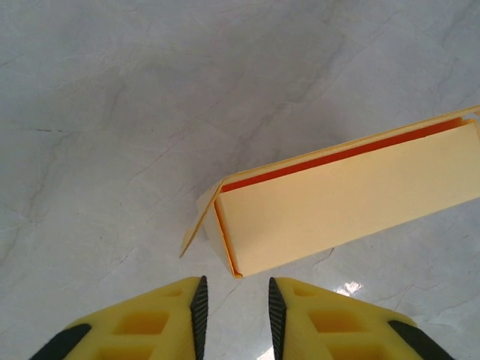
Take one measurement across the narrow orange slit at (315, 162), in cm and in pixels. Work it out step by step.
Actual span ≈ 13.1 cm
Endpoints: (221, 190), (462, 121)
Span in the image = √((462 − 221)² + (190 − 121)²) = 251 px
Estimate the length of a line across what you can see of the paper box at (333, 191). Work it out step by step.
Actual span ≈ 4.7 cm
Endpoints: (321, 150), (348, 241)
Span in the image = √((348 − 321)² + (241 − 150)²) = 95 px
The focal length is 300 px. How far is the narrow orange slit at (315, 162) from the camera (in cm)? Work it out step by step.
Depth = focal length × actual span / span in the image = 300 × 13.1 / 251 = 15.7 cm
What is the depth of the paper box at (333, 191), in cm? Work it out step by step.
Depth = focal length × actual span / span in the image = 300 × 4.7 / 95 = 14.8 cm
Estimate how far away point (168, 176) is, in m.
0.24
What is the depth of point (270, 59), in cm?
26.9
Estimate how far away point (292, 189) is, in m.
0.14
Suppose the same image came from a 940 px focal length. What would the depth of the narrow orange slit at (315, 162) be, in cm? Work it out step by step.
Depth = focal length × actual span / span in the image = 940 × 13.1 / 251 = 49.1 cm
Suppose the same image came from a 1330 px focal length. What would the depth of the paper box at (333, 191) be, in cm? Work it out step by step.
Depth = focal length × actual span / span in the image = 1330 × 4.7 / 95 = 65.8 cm
